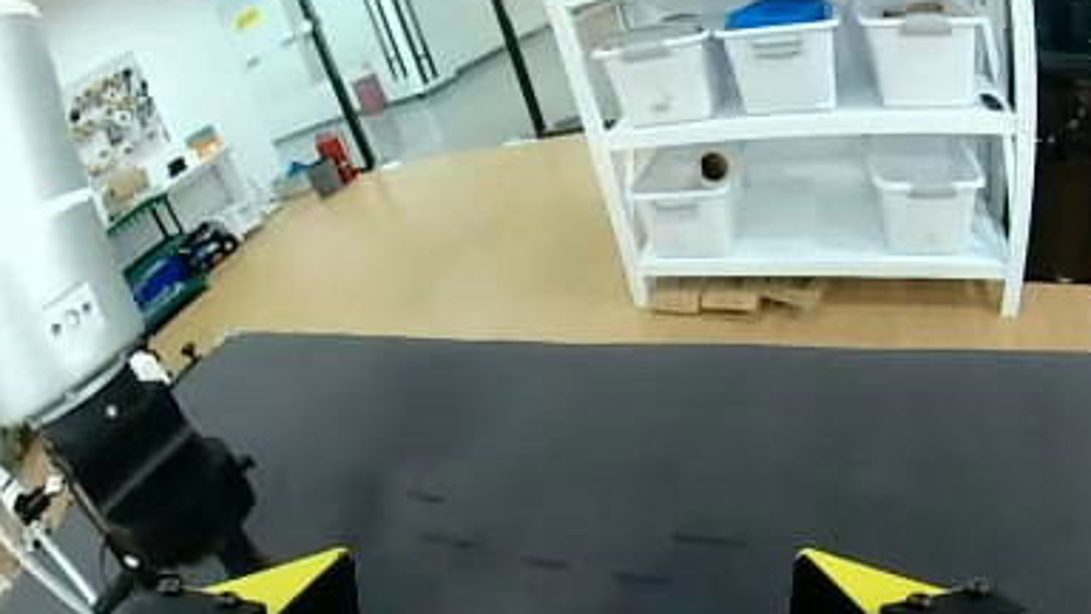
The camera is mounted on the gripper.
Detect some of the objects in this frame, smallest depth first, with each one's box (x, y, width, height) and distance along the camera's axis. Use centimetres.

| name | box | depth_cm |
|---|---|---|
| white plastic bin | [858, 6, 131, 102] | 109.4 |
| white metal shelf | [605, 85, 412, 69] | 121.6 |
| white plastic bin | [716, 11, 125, 103] | 124.7 |
| white plastic bin | [867, 139, 119, 114] | 129.0 |
| white plastic bin | [594, 20, 128, 105] | 135.4 |
| white plastic bin | [631, 145, 111, 111] | 159.1 |
| white metal shelf | [639, 182, 370, 99] | 163.7 |

